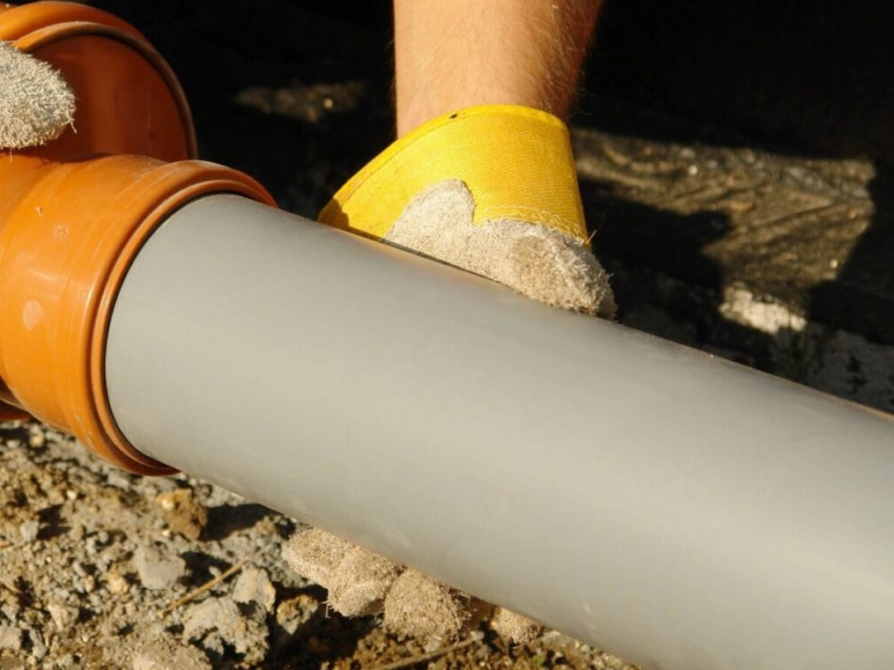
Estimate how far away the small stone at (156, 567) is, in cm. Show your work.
Endpoints: (133, 563), (186, 563)
Physical size: about 2.2 cm
Size in pixels = 186 - 133 = 53 px
Focal length: about 3320 px
Distance = focal length * physical size / size in pixels = 3320 * 2.2 / 53 = 137.8 cm
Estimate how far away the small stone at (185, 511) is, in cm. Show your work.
Endpoints: (188, 487), (188, 540)
Physical size: about 2.2 cm
Size in pixels = 540 - 487 = 53 px
Distance = focal length * physical size / size in pixels = 3320 * 2.2 / 53 = 137.8 cm
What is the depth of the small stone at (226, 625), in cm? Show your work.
Endpoints: (184, 616), (269, 647)
Physical size: about 3.6 cm
Size in pixels = sqrt((269 - 184)^2 + (647 - 616)^2) = 90 px
Distance = focal length * physical size / size in pixels = 3320 * 3.6 / 90 = 132.8 cm
